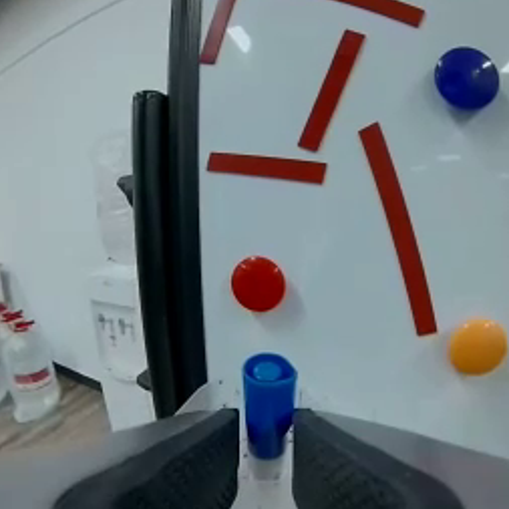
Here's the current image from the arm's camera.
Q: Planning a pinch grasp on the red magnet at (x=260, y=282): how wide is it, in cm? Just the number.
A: 3.1
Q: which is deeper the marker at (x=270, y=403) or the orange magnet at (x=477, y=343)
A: orange magnet
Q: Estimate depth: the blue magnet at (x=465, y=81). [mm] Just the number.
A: 106
